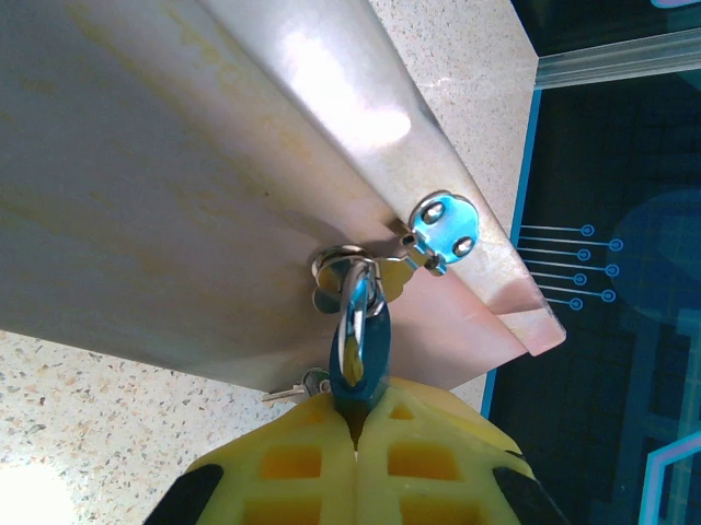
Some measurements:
the teal padlock near x=367, y=350 range from camera	3 inches
estimated depth of the pink tin near x=165, y=197	3 inches
the spot at pixel x=139, y=154 vs the spot at pixel x=619, y=200 nearer	the spot at pixel x=139, y=154
camera range to the spot at pixel x=336, y=200	3 inches
the spot at pixel x=576, y=347 z-depth	24 inches
range to the spot at pixel x=218, y=128	2 inches
less depth (the spot at pixel x=456, y=35 vs the spot at pixel x=312, y=451)	the spot at pixel x=312, y=451
